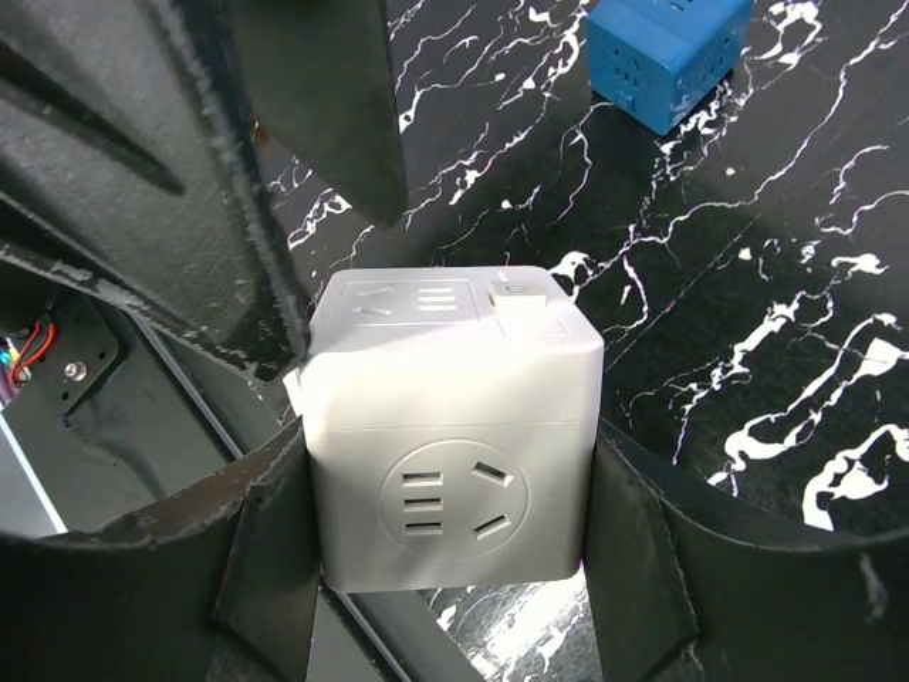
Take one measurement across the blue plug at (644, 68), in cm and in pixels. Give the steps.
Physical size: about 7.8 cm
Edge pixels: (588, 68), (732, 68)
Size in the image = 732 - 588 = 144 px
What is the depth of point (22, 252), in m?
0.081
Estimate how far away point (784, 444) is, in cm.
27.1
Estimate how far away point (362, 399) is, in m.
0.104
